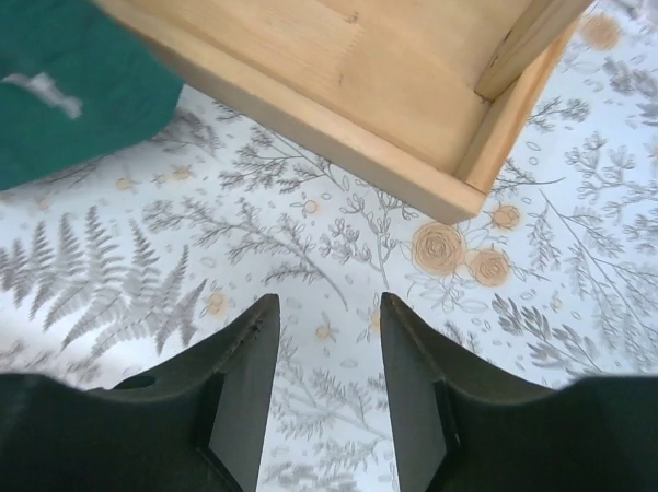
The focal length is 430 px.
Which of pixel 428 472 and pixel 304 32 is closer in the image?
pixel 428 472

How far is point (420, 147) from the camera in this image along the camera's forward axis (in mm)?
312

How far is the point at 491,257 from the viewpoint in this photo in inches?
12.29

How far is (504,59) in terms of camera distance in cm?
27.4

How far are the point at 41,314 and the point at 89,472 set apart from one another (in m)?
0.315

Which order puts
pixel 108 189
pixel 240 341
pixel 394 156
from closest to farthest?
pixel 240 341 < pixel 394 156 < pixel 108 189

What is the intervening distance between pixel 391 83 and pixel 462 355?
0.266m

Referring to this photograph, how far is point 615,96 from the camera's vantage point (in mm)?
323

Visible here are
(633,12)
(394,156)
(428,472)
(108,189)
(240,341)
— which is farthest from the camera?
(633,12)

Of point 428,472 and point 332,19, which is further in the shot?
point 332,19

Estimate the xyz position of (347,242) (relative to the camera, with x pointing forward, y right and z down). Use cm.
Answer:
(31.0, 1.3, -0.3)

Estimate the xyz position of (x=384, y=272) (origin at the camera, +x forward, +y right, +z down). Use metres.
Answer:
(0.309, 0.040, 0.019)

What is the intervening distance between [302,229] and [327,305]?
5.8cm

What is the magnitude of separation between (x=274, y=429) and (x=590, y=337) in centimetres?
23.9

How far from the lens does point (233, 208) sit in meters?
0.309

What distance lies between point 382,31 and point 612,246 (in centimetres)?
23.4

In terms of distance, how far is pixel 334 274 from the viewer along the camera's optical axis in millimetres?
308

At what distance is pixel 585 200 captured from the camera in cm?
31.7

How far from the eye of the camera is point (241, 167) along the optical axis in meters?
0.311

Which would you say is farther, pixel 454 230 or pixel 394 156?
pixel 454 230

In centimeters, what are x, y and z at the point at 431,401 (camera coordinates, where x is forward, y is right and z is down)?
(7.1, 1.7, 2.6)

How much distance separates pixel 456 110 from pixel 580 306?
0.561 ft

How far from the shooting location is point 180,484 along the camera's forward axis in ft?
0.203
